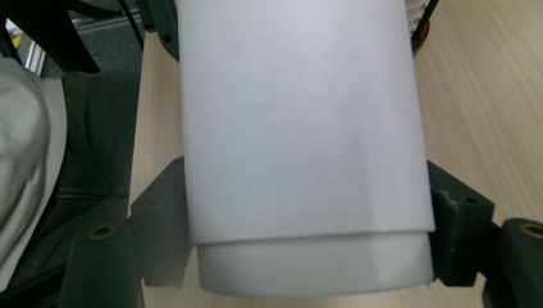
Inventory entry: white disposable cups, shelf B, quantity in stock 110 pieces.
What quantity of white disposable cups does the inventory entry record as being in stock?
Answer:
The inventory entry records 110 pieces in stock.
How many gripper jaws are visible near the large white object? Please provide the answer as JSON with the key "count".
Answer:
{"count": 2}
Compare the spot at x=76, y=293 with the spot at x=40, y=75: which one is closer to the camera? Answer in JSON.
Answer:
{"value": "spot at x=76, y=293"}
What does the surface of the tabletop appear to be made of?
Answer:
Light wood or wood-effect laminate
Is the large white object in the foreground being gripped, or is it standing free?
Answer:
The large white object is being gripped.
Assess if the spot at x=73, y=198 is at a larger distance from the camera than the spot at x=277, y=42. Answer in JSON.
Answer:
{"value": true}
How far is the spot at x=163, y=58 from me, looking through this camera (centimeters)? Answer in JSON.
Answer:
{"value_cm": 29.4}
